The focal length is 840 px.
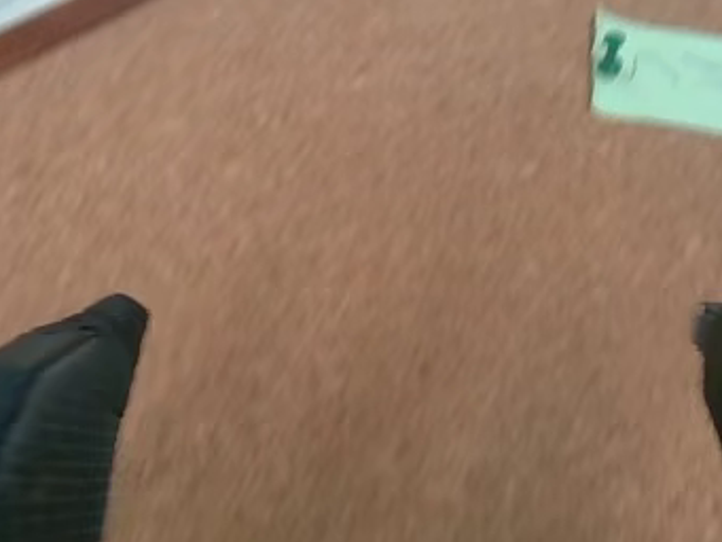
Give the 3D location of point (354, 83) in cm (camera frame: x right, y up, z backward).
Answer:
(-0.2, 5.8, -25.6)

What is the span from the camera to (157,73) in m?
0.26

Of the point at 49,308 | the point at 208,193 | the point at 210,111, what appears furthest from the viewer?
the point at 210,111

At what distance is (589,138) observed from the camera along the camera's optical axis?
246 mm

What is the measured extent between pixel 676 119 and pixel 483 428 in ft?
0.41

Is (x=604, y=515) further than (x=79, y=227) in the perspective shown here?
No

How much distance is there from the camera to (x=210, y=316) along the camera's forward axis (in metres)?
0.20

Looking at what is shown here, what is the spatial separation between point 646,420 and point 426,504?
0.06 metres

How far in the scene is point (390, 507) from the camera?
0.573ft

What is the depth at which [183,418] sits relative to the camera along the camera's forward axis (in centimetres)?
18.5

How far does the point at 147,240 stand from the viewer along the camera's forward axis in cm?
21.5

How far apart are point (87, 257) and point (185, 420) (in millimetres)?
54

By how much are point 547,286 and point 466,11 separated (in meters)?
0.12

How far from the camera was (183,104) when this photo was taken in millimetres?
247

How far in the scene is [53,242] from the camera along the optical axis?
213mm

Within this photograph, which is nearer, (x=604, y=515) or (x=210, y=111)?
(x=604, y=515)

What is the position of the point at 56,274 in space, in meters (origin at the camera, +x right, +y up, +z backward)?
(-0.076, -0.001, -0.207)

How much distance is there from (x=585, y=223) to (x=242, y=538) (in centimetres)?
12.2

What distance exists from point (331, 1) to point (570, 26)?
0.08 m

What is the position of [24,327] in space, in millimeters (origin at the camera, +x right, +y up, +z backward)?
(-80, -13, -197)

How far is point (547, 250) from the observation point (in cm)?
21.9

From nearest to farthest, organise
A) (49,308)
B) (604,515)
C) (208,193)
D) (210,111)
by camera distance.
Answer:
(604,515)
(49,308)
(208,193)
(210,111)
